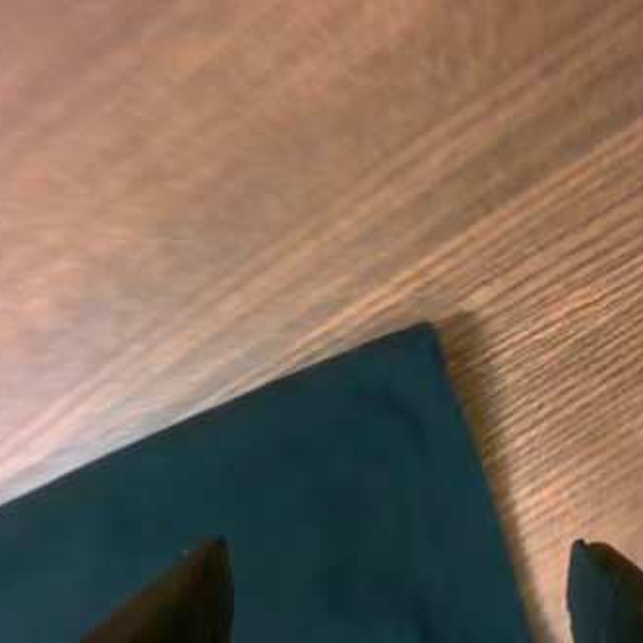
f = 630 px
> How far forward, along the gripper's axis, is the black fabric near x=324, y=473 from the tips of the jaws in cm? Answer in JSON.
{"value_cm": 6.3}
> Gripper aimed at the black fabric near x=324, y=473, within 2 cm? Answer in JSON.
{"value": false}
